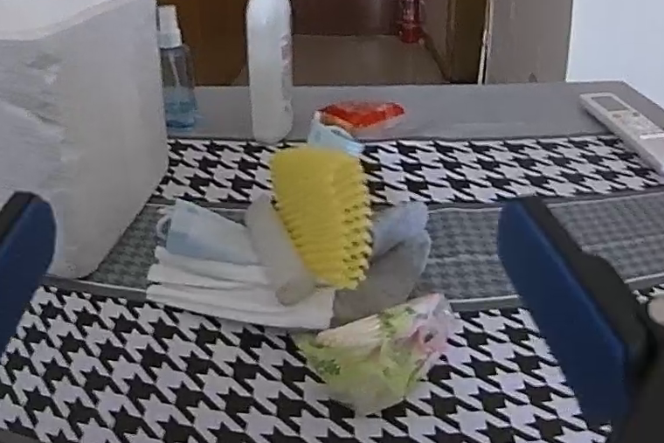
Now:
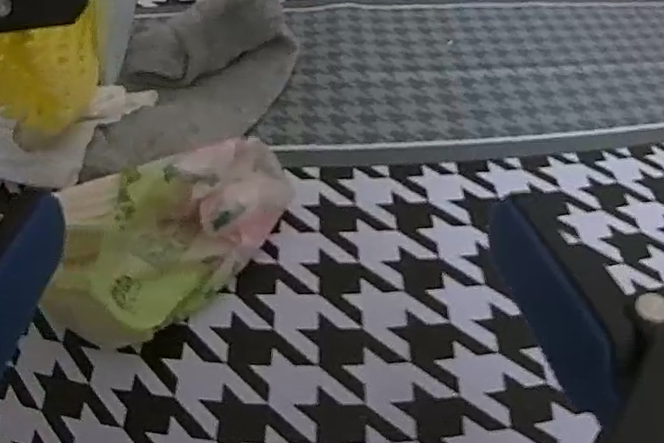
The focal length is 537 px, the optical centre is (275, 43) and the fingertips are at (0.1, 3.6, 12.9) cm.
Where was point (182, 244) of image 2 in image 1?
[407, 352]
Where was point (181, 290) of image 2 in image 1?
[407, 377]
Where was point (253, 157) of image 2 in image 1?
[441, 304]
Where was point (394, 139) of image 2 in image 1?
[499, 294]
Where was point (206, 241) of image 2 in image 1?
[419, 350]
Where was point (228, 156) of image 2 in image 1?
[434, 304]
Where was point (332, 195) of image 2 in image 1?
[470, 326]
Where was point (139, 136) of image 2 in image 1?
[354, 296]
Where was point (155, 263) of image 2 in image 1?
[397, 362]
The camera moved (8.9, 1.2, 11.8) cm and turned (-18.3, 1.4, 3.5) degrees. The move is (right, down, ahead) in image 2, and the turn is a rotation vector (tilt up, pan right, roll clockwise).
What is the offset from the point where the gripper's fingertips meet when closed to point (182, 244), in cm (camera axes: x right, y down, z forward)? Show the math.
Same point in image 1: (407, 352)
Lens distortion: too large to triangulate
Estimated depth ≈ 13.4 cm
Right of the camera ≈ -2.5 cm
Down from the camera ≈ 5.3 cm
From the fingertips = (right, down, depth) - fingertips = (-2.5, 5.3, 13.4) - (0.1, 3.6, 12.9) = (-2.6, 1.7, 0.5) cm
Between the fingers? maybe
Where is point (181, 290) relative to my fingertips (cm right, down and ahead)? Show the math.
Same point in image 1: (407, 377)
Lens distortion: too large to triangulate
Estimated depth ≈ 13.2 cm
Right of the camera ≈ -2.5 cm
Down from the camera ≈ 6.7 cm
From the fingertips = (right, down, depth) - fingertips = (-2.5, 6.7, 13.2) - (0.1, 3.6, 12.9) = (-2.6, 3.1, 0.3) cm
Between the fingers? no
